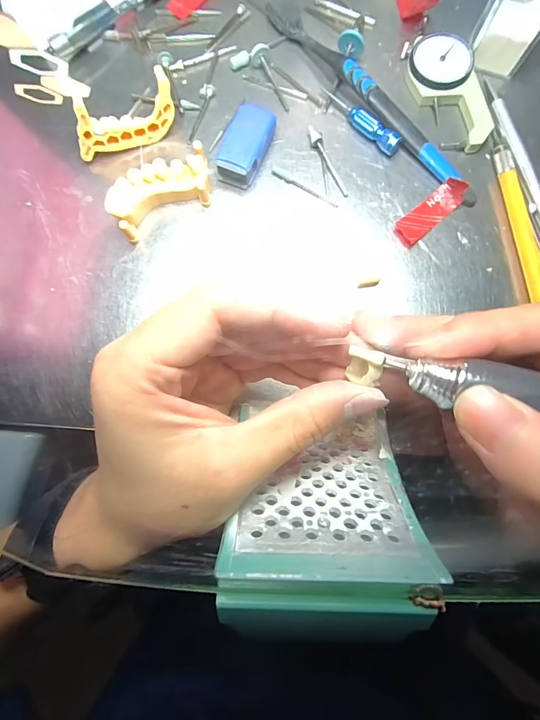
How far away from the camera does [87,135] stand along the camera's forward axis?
0.204 m

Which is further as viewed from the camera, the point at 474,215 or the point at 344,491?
the point at 474,215

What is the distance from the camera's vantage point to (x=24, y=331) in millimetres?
201

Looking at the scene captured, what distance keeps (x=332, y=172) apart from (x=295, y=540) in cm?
20.1

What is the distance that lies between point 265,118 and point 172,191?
70mm

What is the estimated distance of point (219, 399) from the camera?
0.155m

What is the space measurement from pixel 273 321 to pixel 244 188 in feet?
0.447

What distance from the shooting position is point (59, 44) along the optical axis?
218 mm

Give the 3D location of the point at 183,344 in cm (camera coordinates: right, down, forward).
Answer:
(-2.7, -0.5, 10.9)

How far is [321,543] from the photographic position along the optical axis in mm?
125

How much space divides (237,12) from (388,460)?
0.296 meters

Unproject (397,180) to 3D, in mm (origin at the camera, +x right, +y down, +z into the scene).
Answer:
(77, -109, 213)

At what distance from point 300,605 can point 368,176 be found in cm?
22.2

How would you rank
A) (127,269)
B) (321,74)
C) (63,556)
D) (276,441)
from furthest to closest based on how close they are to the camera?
(321,74) > (127,269) > (63,556) > (276,441)

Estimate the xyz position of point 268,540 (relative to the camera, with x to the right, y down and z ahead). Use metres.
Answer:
(-0.001, 0.065, 0.126)

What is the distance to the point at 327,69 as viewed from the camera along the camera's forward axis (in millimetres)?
227

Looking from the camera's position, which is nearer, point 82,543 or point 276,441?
point 276,441

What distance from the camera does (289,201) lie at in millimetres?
213

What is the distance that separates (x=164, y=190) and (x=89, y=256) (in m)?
0.058

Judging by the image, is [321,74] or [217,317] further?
[321,74]

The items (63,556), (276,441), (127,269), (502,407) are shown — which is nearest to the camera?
(502,407)

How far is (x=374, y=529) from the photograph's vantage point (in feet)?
0.430

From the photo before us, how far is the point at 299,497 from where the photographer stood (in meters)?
0.145
